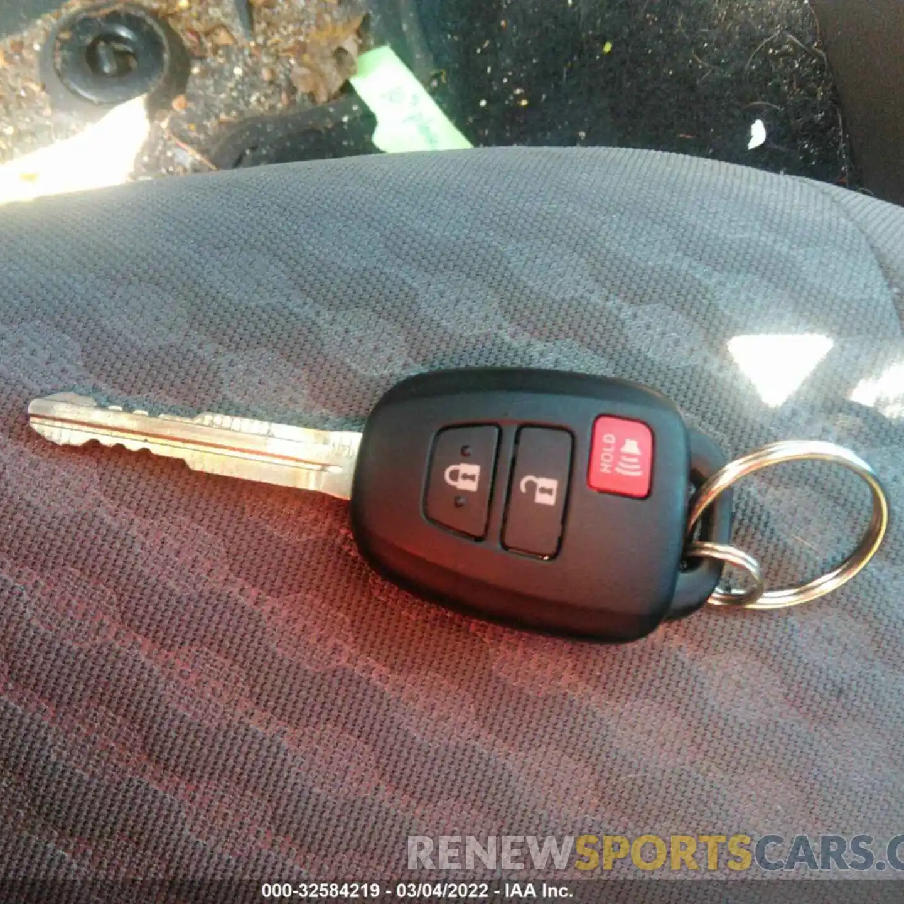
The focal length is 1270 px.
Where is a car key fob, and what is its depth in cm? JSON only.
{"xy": [536, 499], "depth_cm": 17.6}
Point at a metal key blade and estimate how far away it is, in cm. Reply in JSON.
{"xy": [208, 441], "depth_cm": 18.6}
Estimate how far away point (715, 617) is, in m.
0.187
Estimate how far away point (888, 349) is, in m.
0.194
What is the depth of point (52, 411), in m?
0.188
